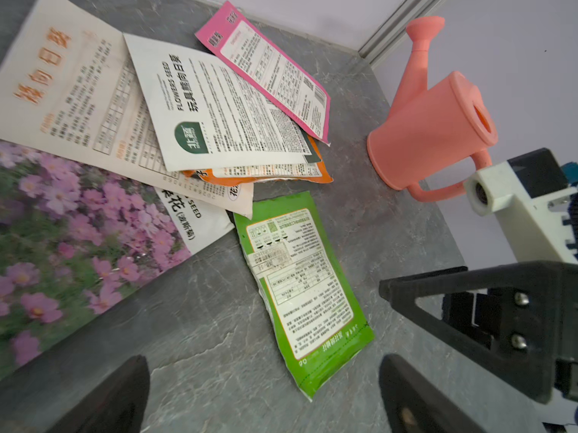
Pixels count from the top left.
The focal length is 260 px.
Operator: A guess about which side of the pink packet at x=229, y=35 the green packet at x=322, y=330 is on turned out correct. Which side was guessed, left or right?
Robot: right
Operator: To list the green packet at x=322, y=330 after the pink packet at x=229, y=35 when naming things across the image from one edge to the other, which edge, left or right, do you begin at?
Robot: left
